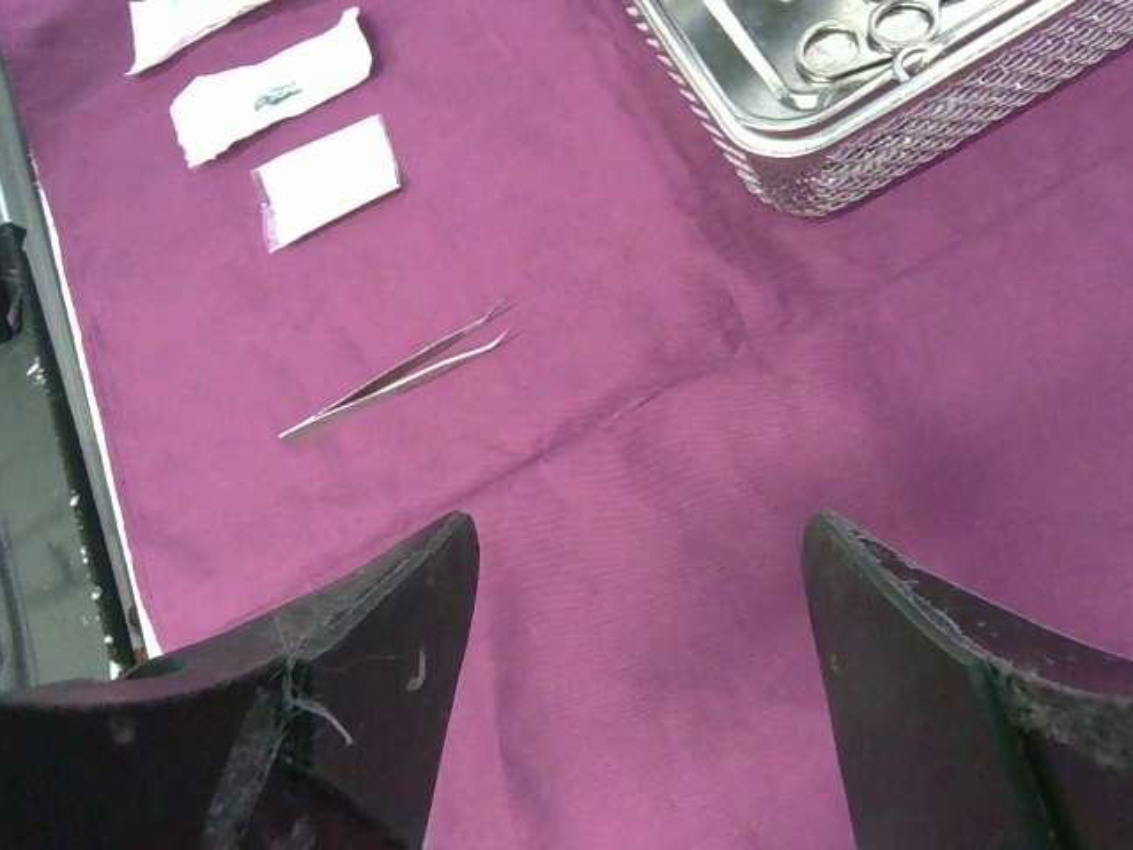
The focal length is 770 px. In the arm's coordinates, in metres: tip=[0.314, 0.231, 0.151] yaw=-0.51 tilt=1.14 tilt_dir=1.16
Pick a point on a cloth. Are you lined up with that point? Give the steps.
Cloth: at (1040, 363)
Spot straight below the gripper: (731, 576)
Offset right in the picture ≈ 0.114 m
Offset up in the picture ≈ 0.072 m
Picture right, in the arm's axes = (cos(yaw), sin(yaw)) = (cos(-0.51), sin(-0.51)) = (0.873, -0.488)
Picture up, in the arm's axes = (-sin(yaw), cos(yaw)) = (0.488, 0.873)
Move = offset right · picture right + offset up · picture up = 0.114 · (0.873, -0.488) + 0.072 · (0.488, 0.873) = (0.135, 0.007) m
Target = tip + move = (0.314, 0.231) + (0.135, 0.007) = (0.449, 0.238) m
Distance to move = √(0.135² + 0.007²) = 0.135 m
Lined up (within 0.02 m)? 0.135 ≥ 0.02, so no
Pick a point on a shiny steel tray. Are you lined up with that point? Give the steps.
Shiny steel tray: at (815, 114)
Spot straight below the gripper: (731, 576)
Offset right in the picture ≈ 0.041 m
Offset up in the picture ≈ 0.142 m
Picture right, in the arm's axes = (cos(yaw), sin(yaw)) = (cos(-0.51), sin(-0.51)) = (0.873, -0.488)
Picture up, in the arm's axes = (-sin(yaw), cos(yaw)) = (0.488, 0.873)
Move = offset right · picture right + offset up · picture up = 0.041 · (0.873, -0.488) + 0.142 · (0.488, 0.873) = (0.105, 0.104) m
Target = tip + move = (0.314, 0.231) + (0.105, 0.104) = (0.419, 0.335) m
Distance to move = √(0.105² + 0.104²) = 0.148 m
Lined up (within 0.02 m)? 0.148 ≥ 0.02, so no
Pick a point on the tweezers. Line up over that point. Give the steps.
Tweezers: at (418, 370)
Spot straight below the gripper: (731, 576)
Offset right in the picture ≈ -0.134 m
Offset up in the picture ≈ 0.091 m
Picture right, in the arm's axes = (cos(yaw), sin(yaw)) = (cos(-0.51), sin(-0.51)) = (0.873, -0.488)
Picture up, in the arm's axes = (-sin(yaw), cos(yaw)) = (0.488, 0.873)
Move = offset right · picture right + offset up · picture up = -0.134 · (0.873, -0.488) + 0.091 · (0.488, 0.873) = (-0.073, 0.145) m
Target = tip + move = (0.314, 0.231) + (-0.073, 0.145) = (0.241, 0.376) m
Distance to move = √((-0.073)² + 0.145²) = 0.162 m
Lined up to begin with (within 0.02 m)? 0.162 ≥ 0.02, so no
